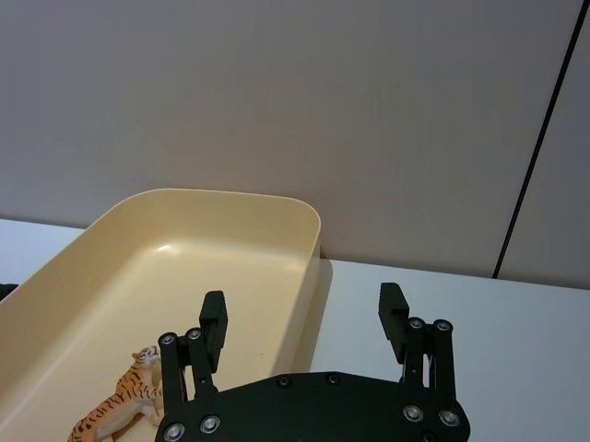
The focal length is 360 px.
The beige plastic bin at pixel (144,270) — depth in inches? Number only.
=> 17.3
